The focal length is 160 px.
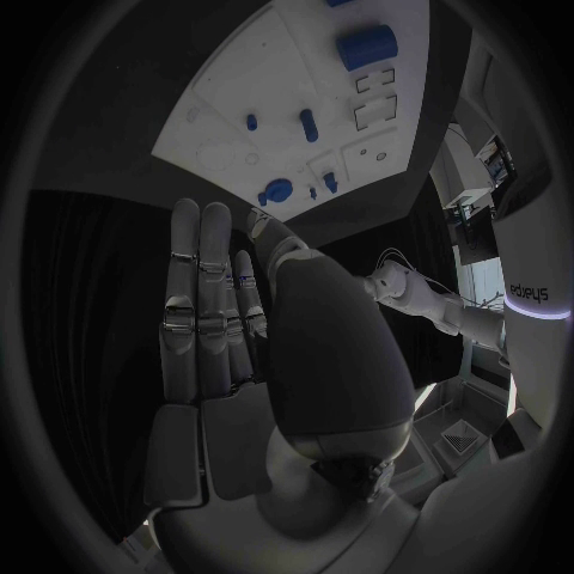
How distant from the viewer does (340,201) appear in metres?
0.42

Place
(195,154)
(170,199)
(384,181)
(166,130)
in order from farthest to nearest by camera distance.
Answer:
(384,181) → (170,199) → (195,154) → (166,130)

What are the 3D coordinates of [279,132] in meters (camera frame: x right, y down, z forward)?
(-0.005, -0.176, 0.189)

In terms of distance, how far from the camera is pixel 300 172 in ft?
0.96

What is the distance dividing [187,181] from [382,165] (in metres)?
0.41

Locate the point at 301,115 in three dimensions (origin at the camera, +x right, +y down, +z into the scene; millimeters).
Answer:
(25, -179, 164)

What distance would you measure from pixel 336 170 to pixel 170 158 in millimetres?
309

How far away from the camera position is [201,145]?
0.598ft

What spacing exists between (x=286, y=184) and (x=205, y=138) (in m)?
0.17

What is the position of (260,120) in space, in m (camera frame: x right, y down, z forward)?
(-0.029, -0.172, 0.165)

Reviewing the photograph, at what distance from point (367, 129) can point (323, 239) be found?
51.5 cm

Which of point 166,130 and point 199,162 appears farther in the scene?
point 199,162

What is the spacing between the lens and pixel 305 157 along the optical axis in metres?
0.26

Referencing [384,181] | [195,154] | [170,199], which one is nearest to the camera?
[195,154]

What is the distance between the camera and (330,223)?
55.7cm

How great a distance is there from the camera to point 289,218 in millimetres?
471

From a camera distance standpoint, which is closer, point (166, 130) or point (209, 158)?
point (166, 130)

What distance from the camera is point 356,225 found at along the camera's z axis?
2.055 ft

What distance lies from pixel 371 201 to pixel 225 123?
0.47m

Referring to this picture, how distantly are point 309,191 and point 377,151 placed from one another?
0.17 metres

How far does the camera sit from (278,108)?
153mm

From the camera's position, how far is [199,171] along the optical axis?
0.745 ft

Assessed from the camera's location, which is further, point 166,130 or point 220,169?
point 220,169
